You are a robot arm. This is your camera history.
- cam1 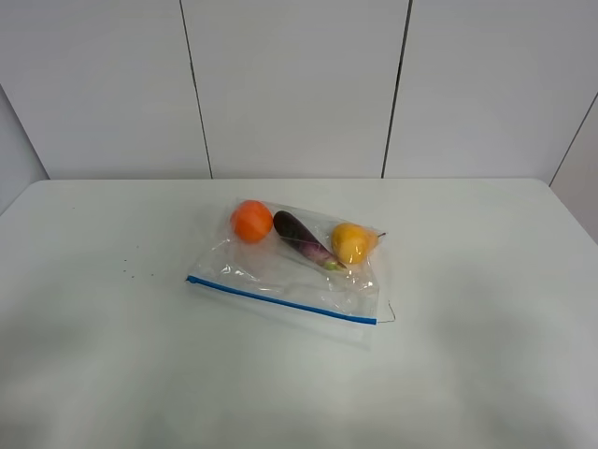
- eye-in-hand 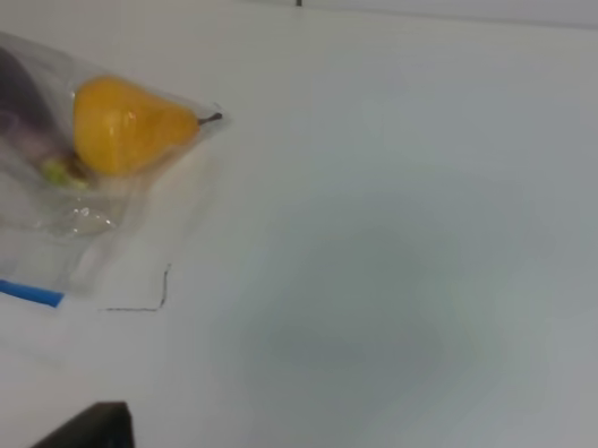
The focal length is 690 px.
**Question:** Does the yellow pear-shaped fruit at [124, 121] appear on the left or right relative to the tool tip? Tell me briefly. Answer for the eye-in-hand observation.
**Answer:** Hmm, left.

